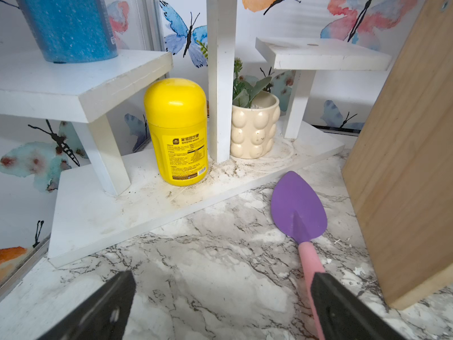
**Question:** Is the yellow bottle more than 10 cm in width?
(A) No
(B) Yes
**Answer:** A

